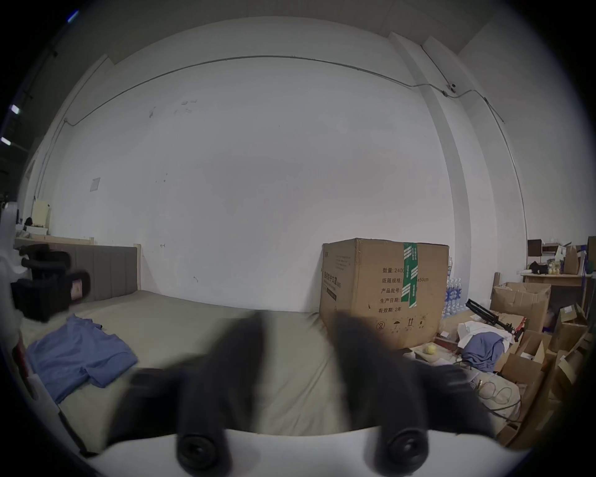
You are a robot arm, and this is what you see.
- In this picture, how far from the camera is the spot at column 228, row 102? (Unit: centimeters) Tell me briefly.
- Along the camera's viewing axis, the spot at column 228, row 102 is 128.3cm out.
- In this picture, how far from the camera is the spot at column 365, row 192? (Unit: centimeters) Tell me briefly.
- Along the camera's viewing axis, the spot at column 365, row 192 is 131.1cm out.
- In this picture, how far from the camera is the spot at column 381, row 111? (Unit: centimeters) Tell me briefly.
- Along the camera's viewing axis, the spot at column 381, row 111 is 141.2cm out.
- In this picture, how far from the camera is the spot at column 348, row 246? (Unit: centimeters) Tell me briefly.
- Along the camera's viewing axis, the spot at column 348, row 246 is 72.2cm out.
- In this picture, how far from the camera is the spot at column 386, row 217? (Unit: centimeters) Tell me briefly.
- Along the camera's viewing axis, the spot at column 386, row 217 is 131.3cm out.
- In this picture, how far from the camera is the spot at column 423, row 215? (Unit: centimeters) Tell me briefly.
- Along the camera's viewing axis, the spot at column 423, row 215 is 135.5cm out.
